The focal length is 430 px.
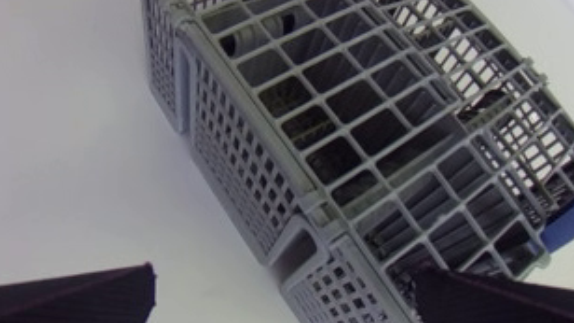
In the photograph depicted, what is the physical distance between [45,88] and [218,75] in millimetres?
182

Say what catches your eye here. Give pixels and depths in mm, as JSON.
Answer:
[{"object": "basket", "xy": [353, 96], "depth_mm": 161}]

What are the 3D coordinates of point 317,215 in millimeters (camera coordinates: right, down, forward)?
(10, 18, 137)

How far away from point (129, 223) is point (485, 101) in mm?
203

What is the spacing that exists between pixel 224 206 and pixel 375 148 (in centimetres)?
11.9

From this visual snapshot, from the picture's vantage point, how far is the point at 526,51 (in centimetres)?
39.8

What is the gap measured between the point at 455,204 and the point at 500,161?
32mm

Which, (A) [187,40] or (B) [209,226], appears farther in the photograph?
(B) [209,226]

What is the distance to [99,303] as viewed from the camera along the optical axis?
81mm

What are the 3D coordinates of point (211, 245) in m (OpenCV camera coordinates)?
(-0.044, 0.049, 0.242)

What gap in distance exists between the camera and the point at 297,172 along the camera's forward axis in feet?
0.460

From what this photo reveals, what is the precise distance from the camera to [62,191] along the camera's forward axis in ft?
0.774

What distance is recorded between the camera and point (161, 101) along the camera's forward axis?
10.53 inches

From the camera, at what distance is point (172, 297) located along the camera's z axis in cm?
22.3

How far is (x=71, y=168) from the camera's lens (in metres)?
0.243

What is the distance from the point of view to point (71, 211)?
0.232m

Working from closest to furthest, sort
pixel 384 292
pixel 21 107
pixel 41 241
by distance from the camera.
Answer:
pixel 384 292
pixel 41 241
pixel 21 107

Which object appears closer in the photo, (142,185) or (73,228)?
(73,228)
